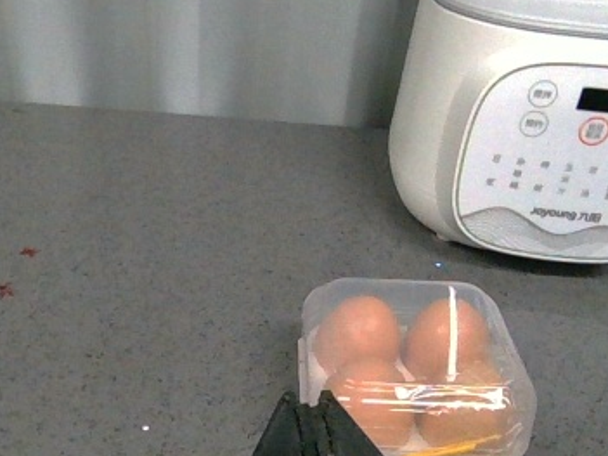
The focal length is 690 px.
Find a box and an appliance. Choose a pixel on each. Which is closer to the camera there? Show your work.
Box: at (418, 358), depth: about 32.8 cm
Appliance: at (579, 40), depth: about 40.5 cm
Compare the depths: 32.8 < 40.5
Closer to the camera: box
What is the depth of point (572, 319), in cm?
45.1
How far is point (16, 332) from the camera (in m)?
0.41
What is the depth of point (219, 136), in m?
0.69
